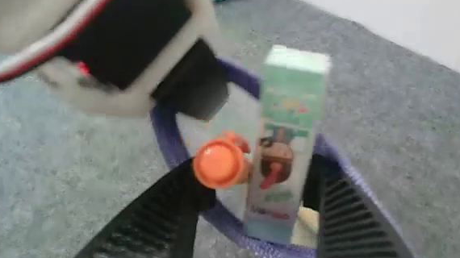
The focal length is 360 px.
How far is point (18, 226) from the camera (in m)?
0.288
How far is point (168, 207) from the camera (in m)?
0.097
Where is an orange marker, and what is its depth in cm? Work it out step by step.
Position in the image: (221, 166)
Edges: (194, 170), (242, 155)
Size in pixels = sqrt((242 - 194)^2 + (170 - 155)^2) = 50 px
Actual size ≈ 1.5 cm
Distance = focal length * actual size / size in pixels = 360 * 1.5 / 50 = 10.8 cm
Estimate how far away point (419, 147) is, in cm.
34.8
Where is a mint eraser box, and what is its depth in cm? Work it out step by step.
Position in the image: (294, 74)
Edges: (256, 140), (312, 149)
Size in pixels = sqrt((312 - 256)^2 + (149 - 140)^2) = 57 px
Actual size ≈ 1.7 cm
Distance = focal length * actual size / size in pixels = 360 * 1.7 / 57 = 10.7 cm
